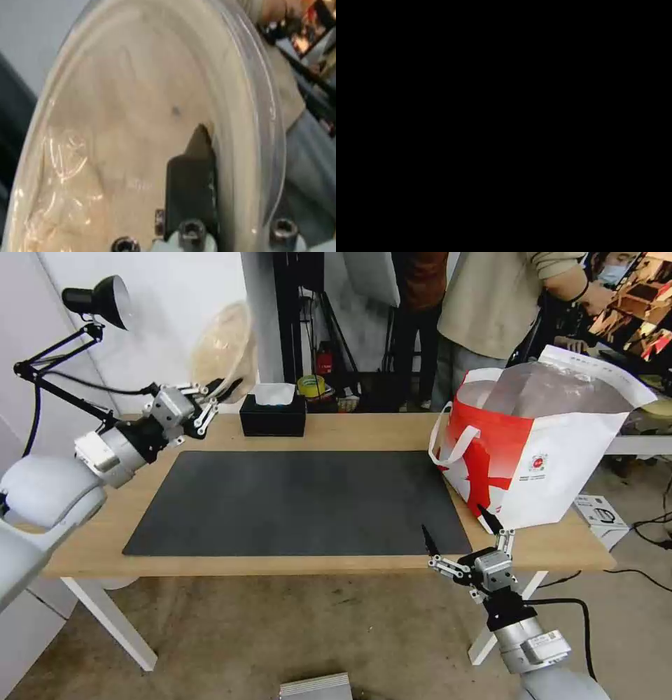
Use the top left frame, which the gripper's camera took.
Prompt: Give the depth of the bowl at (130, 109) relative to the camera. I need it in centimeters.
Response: It's about 18.6 centimeters away.

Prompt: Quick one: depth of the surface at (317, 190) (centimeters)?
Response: The surface at (317, 190) sits about 121.2 centimeters away.

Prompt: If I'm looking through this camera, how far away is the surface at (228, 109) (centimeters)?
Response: Its depth is about 12.4 centimeters.

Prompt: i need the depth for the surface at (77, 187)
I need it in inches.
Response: Maybe 7.8 inches.

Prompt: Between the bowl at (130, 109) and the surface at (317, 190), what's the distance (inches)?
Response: About 46.9 inches, straight-line.

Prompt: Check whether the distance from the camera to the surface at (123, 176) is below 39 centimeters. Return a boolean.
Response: true

